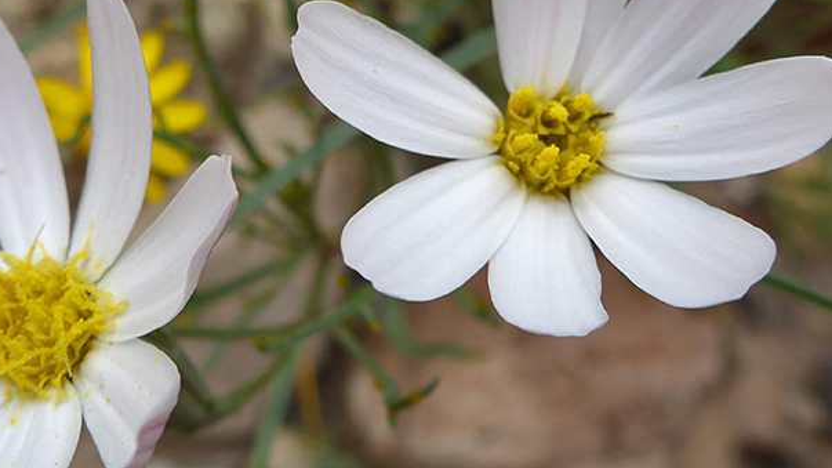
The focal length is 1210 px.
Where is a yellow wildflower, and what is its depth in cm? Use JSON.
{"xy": [163, 108], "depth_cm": 9.1}
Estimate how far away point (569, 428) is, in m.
0.10
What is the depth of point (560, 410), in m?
0.10
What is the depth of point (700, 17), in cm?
6.6
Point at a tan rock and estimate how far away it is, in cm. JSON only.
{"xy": [538, 407], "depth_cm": 10.4}
